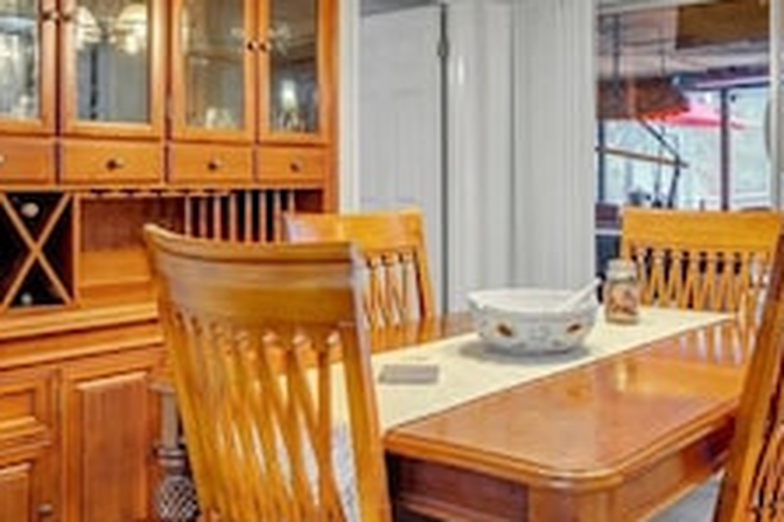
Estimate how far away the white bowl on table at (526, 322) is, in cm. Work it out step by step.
Opposite edges: (471, 319), (597, 319)
Physical size ≈ 26.5 cm
Size in pixels = 597 − 471 = 126 px
Focal length ≈ 960 px
Depth = focal length × physical size ÷ size in pixels = 960 × 26.5 ÷ 126 = 201.9 cm
